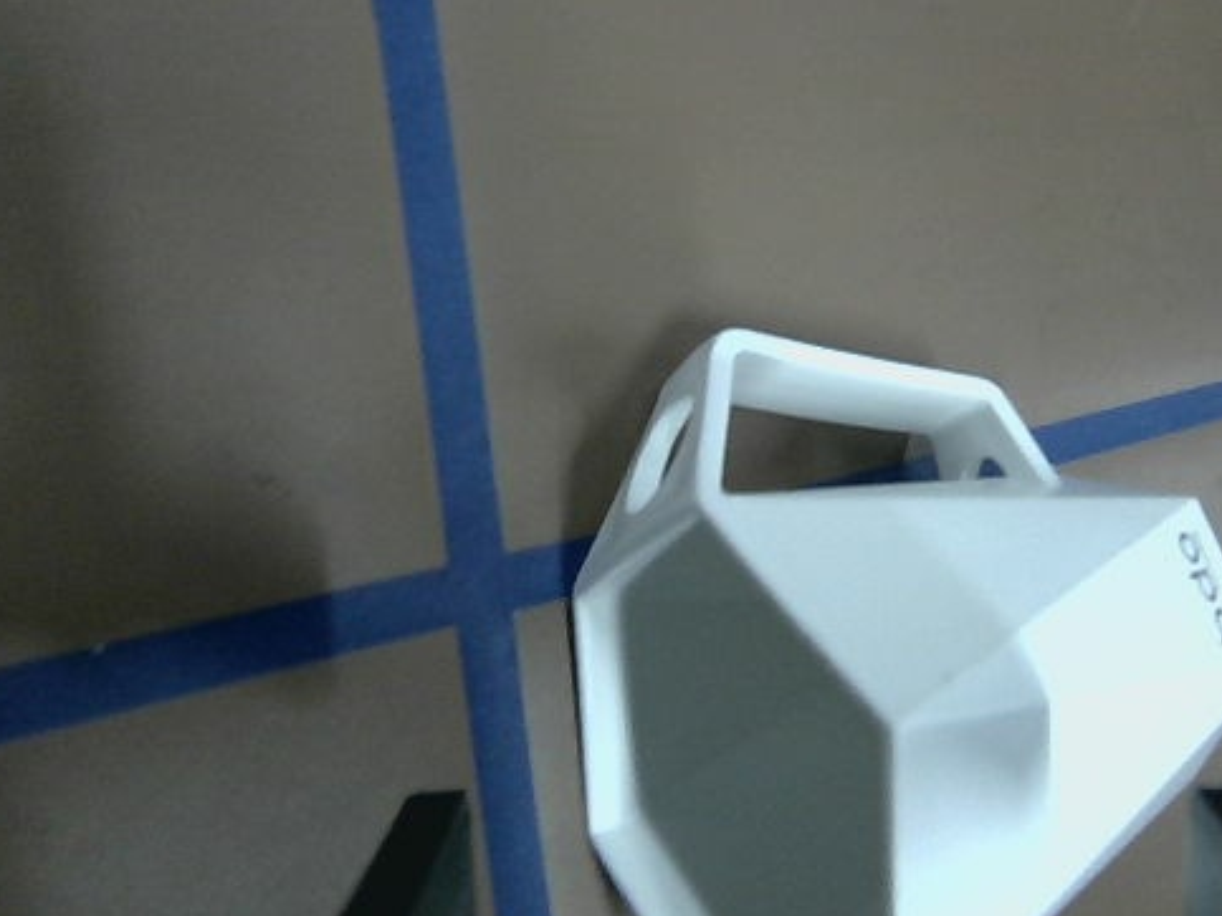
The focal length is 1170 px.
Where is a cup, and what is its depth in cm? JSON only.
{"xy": [939, 709], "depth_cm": 15.6}
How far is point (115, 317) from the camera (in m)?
0.168
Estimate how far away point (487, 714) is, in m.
0.198
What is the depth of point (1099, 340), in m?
0.284
